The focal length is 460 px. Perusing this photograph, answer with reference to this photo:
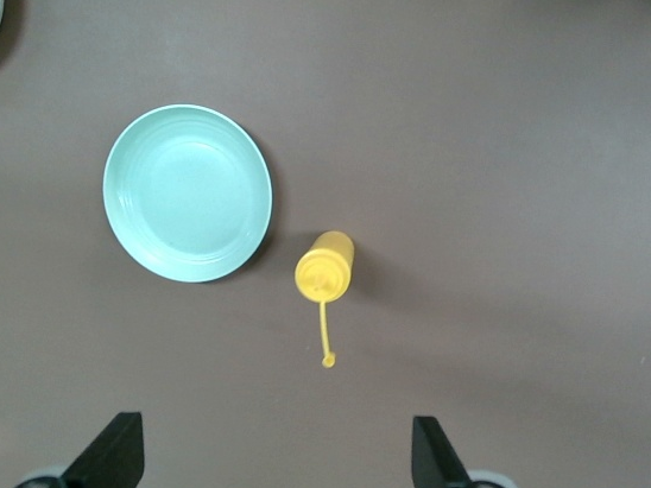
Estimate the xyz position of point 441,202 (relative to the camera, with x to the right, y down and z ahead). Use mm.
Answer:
(127, -46, 513)

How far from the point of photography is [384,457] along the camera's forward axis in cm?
57.3

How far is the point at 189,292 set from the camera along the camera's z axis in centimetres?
56.0

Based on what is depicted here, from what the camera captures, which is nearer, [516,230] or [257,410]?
[516,230]

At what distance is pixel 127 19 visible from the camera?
0.513 meters

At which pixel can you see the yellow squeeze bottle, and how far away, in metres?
[324,267], 0.390 metres

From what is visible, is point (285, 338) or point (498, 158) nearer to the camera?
point (498, 158)

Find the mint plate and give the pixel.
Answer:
(187,192)

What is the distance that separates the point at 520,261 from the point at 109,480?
0.483 meters

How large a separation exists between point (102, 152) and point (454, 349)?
0.477 meters

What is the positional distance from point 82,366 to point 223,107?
38.5 cm

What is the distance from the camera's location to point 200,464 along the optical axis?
1.968ft

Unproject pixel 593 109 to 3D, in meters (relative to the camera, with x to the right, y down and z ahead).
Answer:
(0.277, -0.139, 0.485)

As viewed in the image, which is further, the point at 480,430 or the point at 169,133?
the point at 480,430

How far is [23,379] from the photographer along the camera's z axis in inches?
23.77

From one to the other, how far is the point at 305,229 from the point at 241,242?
0.247 ft

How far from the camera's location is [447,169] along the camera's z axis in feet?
1.664

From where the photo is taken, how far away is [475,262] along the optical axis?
520mm

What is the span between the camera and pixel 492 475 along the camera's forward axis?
0.563 metres
